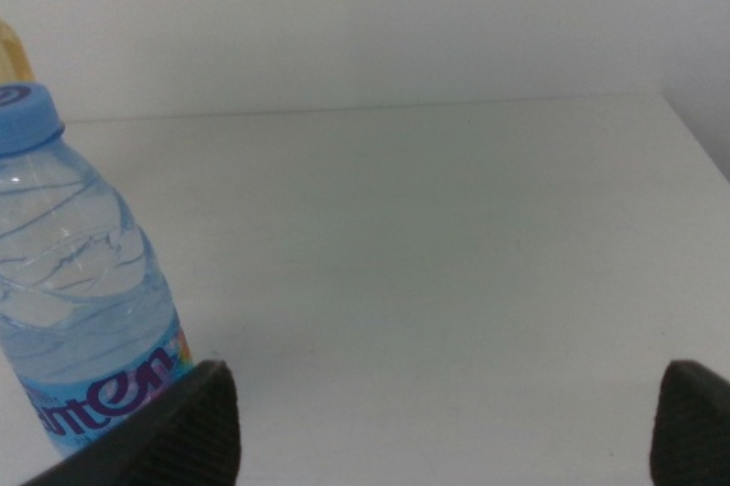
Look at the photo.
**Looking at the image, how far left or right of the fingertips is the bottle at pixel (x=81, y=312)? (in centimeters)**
Estimate: 12.6 centimeters left.

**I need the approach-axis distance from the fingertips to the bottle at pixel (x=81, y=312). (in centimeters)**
Approx. 12.3 centimeters.

